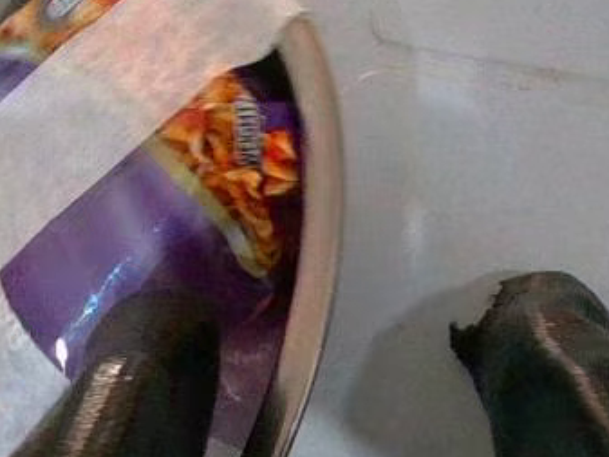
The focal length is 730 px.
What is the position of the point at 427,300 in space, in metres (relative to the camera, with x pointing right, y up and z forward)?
(0.018, -0.011, 0.110)

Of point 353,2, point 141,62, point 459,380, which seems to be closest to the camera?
point 459,380

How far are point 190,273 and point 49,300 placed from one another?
0.072ft

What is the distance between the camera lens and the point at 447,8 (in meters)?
0.135

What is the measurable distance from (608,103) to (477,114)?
0.064 feet

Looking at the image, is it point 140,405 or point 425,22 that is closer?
point 140,405

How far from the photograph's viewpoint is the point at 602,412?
6.6 cm

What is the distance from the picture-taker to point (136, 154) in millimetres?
112

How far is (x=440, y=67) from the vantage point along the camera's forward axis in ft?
0.426

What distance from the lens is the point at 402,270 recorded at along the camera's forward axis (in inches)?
4.49

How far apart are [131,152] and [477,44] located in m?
0.061

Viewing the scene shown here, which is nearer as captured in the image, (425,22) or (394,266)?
(394,266)

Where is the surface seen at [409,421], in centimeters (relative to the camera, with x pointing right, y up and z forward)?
(1.5, -2.7, 10.1)

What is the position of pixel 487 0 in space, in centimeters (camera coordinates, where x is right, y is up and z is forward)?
(3.2, 3.9, 13.1)

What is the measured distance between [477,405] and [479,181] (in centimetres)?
3.6

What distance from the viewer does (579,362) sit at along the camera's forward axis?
70 millimetres

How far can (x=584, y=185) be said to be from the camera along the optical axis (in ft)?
0.356

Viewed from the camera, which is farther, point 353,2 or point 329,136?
point 353,2

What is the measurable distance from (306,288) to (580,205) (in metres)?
0.042

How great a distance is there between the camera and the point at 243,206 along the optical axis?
0.108 meters

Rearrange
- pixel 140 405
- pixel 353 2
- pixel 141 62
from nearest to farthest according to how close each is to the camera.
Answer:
pixel 140 405
pixel 141 62
pixel 353 2

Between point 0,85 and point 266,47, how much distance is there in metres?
0.054

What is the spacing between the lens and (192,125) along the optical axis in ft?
0.370
